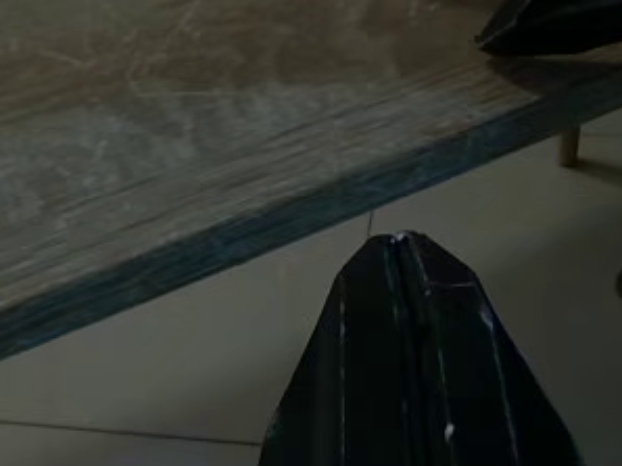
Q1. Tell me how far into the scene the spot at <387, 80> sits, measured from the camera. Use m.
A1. 0.165 m.

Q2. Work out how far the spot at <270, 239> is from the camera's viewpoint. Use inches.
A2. 5.7 in.

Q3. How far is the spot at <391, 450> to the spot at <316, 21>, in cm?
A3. 13.2 cm.

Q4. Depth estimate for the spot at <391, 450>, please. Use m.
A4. 0.070 m.

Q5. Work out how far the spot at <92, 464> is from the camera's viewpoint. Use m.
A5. 0.931 m.

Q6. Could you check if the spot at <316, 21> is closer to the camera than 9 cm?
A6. No.

